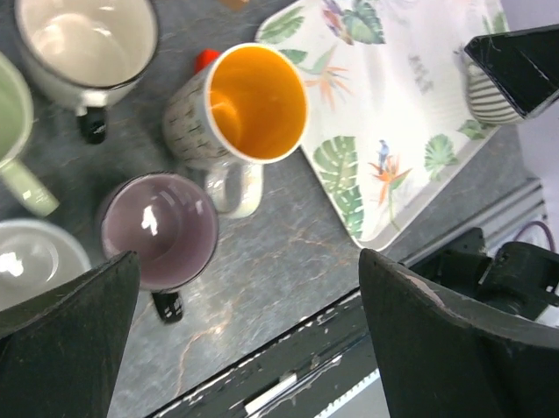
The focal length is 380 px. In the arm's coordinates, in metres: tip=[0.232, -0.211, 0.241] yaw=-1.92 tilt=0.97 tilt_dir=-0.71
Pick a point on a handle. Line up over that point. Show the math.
Handle: pixel (17, 177)
Going straight down, the gripper lands at: (136, 228)
Error right in the picture: about -0.089 m
Error up in the picture: about 0.039 m
Picture right, in the arm's axes = (cos(yaw), sin(yaw)) = (cos(-1.92), sin(-1.92)) = (-0.342, -0.940)
Picture up, in the arm's axes = (-sin(yaw), cos(yaw)) = (0.940, -0.342)
Move = error right * picture right + error up * picture up = -0.089 * (-0.342, -0.940) + 0.039 * (0.940, -0.342) = (0.067, 0.070) m
Target = tip + move = (0.232, -0.211) + (0.067, 0.070) = (0.299, -0.141) m
Distance to move = sqrt(0.067^2 + 0.070^2) = 0.097 m
Already lined up (within 0.02 m)? 0.097 >= 0.02, so no
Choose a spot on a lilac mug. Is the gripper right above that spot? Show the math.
Lilac mug: pixel (157, 212)
Going straight down, the gripper lands at: (136, 228)
Error right in the picture: about 0.019 m
Error up in the picture: about 0.014 m
Picture right, in the arm's axes = (cos(yaw), sin(yaw)) = (cos(-1.92), sin(-1.92)) = (-0.342, -0.940)
Picture up, in the arm's axes = (-sin(yaw), cos(yaw)) = (0.940, -0.342)
Move = error right * picture right + error up * picture up = 0.019 * (-0.342, -0.940) + 0.014 * (0.940, -0.342) = (0.007, -0.023) m
Target = tip + move = (0.232, -0.211) + (0.007, -0.023) = (0.239, -0.234) m
Distance to move = sqrt(0.007^2 + (-0.023)^2) = 0.024 m
Lined up (within 0.02 m)? 0.024 >= 0.02, so no
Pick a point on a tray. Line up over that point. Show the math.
Tray: pixel (395, 135)
Going straight down, the gripper lands at: (136, 228)
Error right in the picture: about 0.331 m
Error up in the picture: about 0.113 m
Picture right, in the arm's axes = (cos(yaw), sin(yaw)) = (cos(-1.92), sin(-1.92)) = (-0.342, -0.940)
Picture up, in the arm's axes = (-sin(yaw), cos(yaw)) = (0.940, -0.342)
Move = error right * picture right + error up * picture up = 0.331 * (-0.342, -0.940) + 0.113 * (0.940, -0.342) = (-0.007, -0.350) m
Target = tip + move = (0.232, -0.211) + (-0.007, -0.350) = (0.225, -0.561) m
Distance to move = sqrt((-0.007)^2 + (-0.350)^2) = 0.350 m
Already lined up (within 0.02 m)? 0.350 >= 0.02, so no
